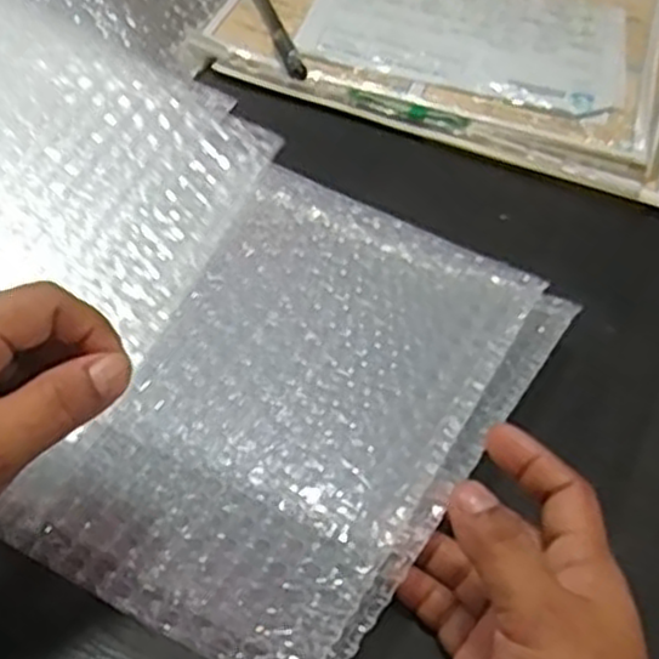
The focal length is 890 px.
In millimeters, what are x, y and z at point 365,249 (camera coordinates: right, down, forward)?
(17, -38, 428)

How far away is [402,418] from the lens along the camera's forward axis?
1.185 feet

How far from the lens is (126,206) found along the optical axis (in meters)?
0.413

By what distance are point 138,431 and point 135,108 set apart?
17.5 cm

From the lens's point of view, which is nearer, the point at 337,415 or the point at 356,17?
the point at 337,415

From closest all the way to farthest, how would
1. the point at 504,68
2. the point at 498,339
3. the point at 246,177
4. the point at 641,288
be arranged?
the point at 498,339
the point at 246,177
the point at 641,288
the point at 504,68

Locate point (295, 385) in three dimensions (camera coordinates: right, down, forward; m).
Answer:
(-0.014, 0.024, 0.373)

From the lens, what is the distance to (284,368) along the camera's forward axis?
37.9 centimetres

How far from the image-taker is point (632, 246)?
20.49 inches

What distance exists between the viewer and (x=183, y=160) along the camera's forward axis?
0.432m

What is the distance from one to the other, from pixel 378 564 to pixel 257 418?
79 millimetres

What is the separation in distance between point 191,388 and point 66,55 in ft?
0.675

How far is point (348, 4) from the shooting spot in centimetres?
64.1

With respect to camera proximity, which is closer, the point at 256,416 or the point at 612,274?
the point at 256,416

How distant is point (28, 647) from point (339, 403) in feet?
0.493

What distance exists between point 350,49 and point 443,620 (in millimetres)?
401

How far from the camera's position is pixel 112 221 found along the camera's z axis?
0.408 meters

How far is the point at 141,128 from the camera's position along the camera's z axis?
1.439ft

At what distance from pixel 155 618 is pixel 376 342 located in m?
0.147

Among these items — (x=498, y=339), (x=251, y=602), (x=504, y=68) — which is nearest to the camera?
(x=251, y=602)

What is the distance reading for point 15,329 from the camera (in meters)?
0.279

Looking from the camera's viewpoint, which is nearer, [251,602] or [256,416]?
[251,602]

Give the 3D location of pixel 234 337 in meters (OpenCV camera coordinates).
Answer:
(-0.042, 0.004, 0.391)
